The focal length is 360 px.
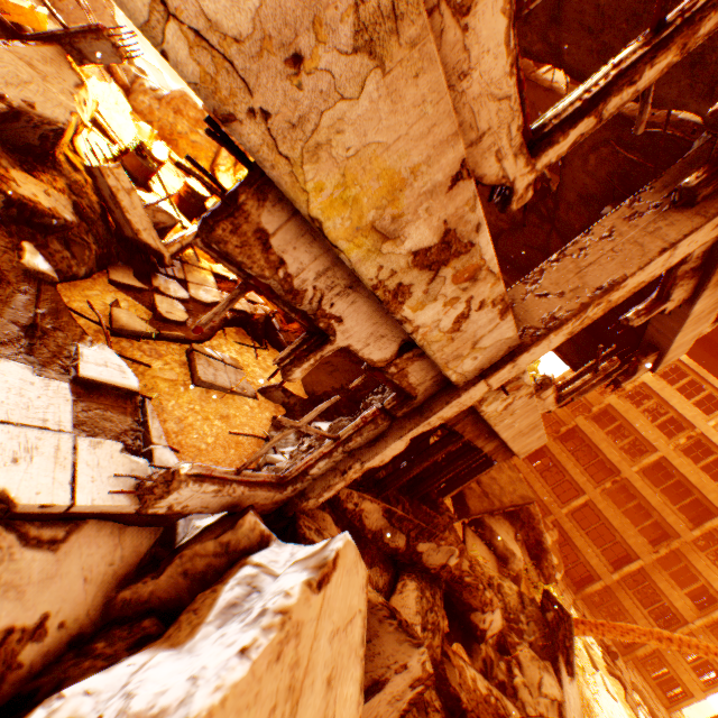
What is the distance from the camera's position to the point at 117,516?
2.67 m

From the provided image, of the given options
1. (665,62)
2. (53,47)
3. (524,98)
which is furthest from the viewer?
(53,47)

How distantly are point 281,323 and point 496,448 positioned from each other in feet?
16.2

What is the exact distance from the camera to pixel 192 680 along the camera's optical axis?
70.8 inches

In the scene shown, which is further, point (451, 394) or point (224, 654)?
point (451, 394)

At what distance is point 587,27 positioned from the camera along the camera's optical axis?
3666mm

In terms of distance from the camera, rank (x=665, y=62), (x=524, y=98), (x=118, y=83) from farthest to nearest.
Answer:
(x=118, y=83) > (x=665, y=62) > (x=524, y=98)

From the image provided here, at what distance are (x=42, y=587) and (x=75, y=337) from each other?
2000mm

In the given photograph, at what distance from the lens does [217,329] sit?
225 inches

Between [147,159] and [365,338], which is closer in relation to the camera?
[365,338]

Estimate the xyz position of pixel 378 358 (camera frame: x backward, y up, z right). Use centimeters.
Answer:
(-256, 0, 14)

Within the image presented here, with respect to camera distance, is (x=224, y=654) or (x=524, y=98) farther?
(x=224, y=654)

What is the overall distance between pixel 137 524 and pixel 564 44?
644 centimetres

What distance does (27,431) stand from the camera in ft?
7.75

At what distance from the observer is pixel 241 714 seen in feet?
5.84

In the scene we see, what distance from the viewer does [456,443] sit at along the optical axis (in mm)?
5086

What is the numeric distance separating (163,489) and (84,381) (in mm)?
1186

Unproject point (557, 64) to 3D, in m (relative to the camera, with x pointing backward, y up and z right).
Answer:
(-4.32, 3.55, 2.39)

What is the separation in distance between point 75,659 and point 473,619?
5.29 metres

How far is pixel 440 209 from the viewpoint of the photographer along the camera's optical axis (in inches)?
65.9

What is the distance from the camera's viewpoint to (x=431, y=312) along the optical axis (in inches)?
88.6

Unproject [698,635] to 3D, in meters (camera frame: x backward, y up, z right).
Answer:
(-29.25, -22.53, 27.65)

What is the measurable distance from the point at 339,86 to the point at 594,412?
114 feet
